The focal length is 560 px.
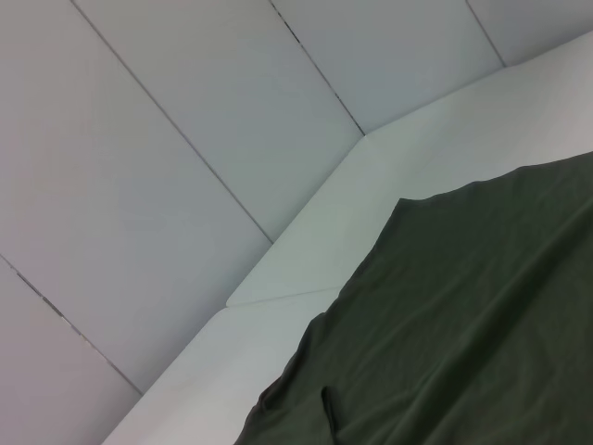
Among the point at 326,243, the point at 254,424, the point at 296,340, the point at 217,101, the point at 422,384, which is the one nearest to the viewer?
the point at 422,384

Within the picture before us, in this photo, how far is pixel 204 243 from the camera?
3.865ft

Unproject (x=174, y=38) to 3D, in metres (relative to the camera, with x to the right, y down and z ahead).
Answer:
(-0.265, -0.389, 1.182)

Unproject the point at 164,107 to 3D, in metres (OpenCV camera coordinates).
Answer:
(-0.280, -0.241, 1.156)

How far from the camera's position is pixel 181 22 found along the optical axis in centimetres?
119.4

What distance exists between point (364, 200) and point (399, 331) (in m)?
0.473

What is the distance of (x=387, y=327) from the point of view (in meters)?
0.607

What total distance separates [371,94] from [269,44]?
27.0cm

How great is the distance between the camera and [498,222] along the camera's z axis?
0.640 meters

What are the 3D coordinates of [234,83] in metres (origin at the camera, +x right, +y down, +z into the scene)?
(-0.148, -0.314, 1.256)

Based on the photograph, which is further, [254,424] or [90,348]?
[90,348]

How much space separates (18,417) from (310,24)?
3.318 feet

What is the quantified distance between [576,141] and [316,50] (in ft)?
2.649

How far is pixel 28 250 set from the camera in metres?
0.990

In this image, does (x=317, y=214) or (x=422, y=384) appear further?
(x=317, y=214)

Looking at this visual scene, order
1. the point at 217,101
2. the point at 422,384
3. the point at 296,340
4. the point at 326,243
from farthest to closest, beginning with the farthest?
1. the point at 217,101
2. the point at 326,243
3. the point at 296,340
4. the point at 422,384

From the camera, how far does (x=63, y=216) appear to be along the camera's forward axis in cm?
102.7

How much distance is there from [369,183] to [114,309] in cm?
54.4

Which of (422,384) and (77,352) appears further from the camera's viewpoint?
(77,352)

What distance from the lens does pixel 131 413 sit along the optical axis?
97.2cm

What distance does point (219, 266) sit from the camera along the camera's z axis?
119.3 centimetres

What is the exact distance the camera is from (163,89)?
1.157 m

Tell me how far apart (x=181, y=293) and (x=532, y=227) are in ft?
2.453
